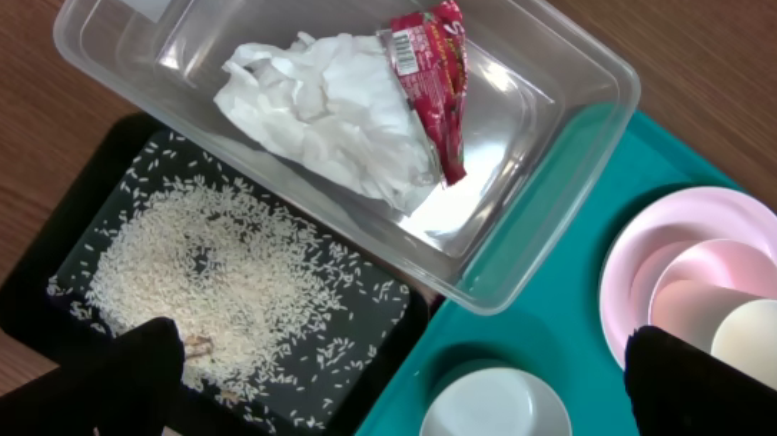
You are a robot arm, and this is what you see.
Which way, and how far, should the hand shift sideways to be centered on the pink plate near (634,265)?
A) 195 mm to the right
B) 195 mm to the left
A

Should the hand be moved left or right to match up with the black tray near (33,299)?
A) right
B) left
B

Which direction and how far sideways to align the fingertips with the crumpled napkin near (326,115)?
A) 59 mm to the left
B) 59 mm to the right
A

Seen from my wrist camera, is the white bowl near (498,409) above or below my line, and how far?
A) 279 mm down
B) 279 mm up
A

Give me the side offset to the white cup, measured from the fingertips.
A) 248 mm to the right
B) 248 mm to the left
A

depth from camera for the white bowl
A) 688 mm
B) 397 mm
B

With respect to the gripper, is the white bowl located on the left or on the right?
A) left
B) right
B

Distance, please: fingertips to the teal tray near (548,308).
A) 339 mm
B) 659 mm
A

